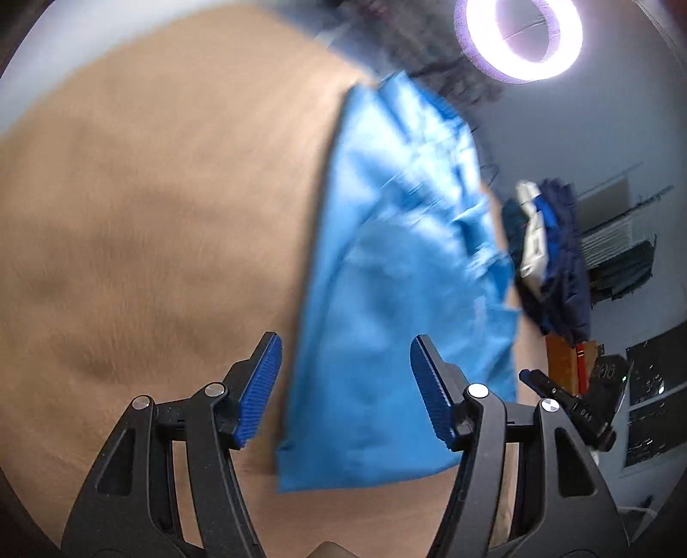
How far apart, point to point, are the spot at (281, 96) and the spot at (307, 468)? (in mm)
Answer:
About 291 millimeters
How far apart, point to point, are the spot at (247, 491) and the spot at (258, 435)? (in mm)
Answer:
About 35 millimeters
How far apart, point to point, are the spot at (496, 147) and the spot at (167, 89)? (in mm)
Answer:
About 1888 millimeters
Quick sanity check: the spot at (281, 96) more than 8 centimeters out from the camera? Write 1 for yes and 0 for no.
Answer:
1
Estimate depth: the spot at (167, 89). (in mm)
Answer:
About 134 millimeters
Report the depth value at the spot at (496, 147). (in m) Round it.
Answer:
About 1.43 meters
